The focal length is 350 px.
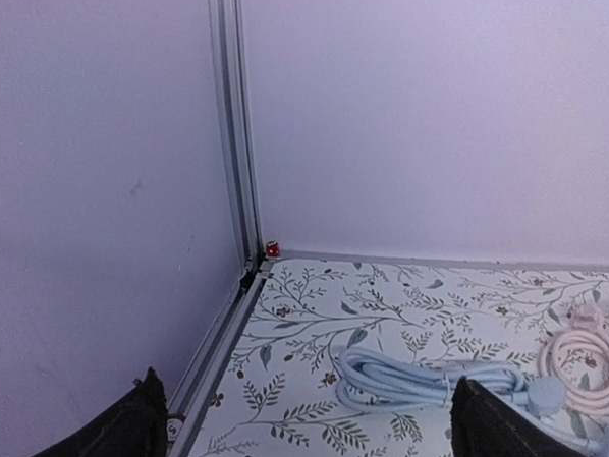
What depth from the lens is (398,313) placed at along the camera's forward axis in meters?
0.374

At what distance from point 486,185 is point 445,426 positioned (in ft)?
1.004

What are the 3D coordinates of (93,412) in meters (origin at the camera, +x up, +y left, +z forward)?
(-0.146, 0.168, 0.214)

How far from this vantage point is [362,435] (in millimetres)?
250

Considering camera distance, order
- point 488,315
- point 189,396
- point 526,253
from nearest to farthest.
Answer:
point 189,396 → point 488,315 → point 526,253

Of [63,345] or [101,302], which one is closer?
[63,345]

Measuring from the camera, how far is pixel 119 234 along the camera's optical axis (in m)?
0.255

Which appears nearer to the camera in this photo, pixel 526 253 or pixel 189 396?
pixel 189 396

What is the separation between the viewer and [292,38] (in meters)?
0.375

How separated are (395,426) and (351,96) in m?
0.359

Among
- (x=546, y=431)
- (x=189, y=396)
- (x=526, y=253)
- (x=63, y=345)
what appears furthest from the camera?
(x=526, y=253)

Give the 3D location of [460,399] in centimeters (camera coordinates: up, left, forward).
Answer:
(-5.1, -4.6, 8.7)

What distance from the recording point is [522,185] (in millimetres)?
402

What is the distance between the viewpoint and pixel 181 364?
0.351 m

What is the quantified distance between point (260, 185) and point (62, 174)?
310mm

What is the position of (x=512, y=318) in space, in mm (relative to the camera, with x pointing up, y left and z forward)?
(-105, -243, 346)

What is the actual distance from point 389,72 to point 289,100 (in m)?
0.128

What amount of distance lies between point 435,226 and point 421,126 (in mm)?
142

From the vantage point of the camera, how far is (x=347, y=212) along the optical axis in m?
0.476

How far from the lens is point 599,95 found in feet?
1.033

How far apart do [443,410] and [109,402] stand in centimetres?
28.7

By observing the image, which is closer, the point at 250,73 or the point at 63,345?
the point at 63,345

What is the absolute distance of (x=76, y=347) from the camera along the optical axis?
206 mm
